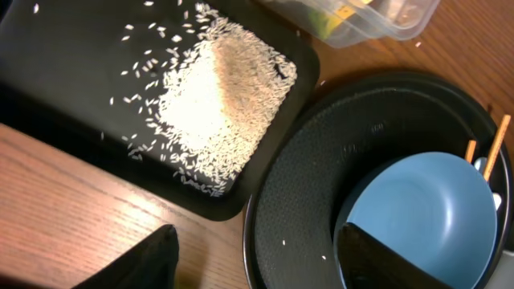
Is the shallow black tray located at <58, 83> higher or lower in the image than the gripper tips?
The shallow black tray located at <58, 83> is higher in the image.
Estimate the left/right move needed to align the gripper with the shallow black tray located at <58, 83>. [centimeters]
Around 18.3 cm to the left.
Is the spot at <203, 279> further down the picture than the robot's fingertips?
Yes.
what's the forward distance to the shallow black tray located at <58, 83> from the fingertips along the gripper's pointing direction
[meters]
The shallow black tray located at <58, 83> is 0.166 m ahead.
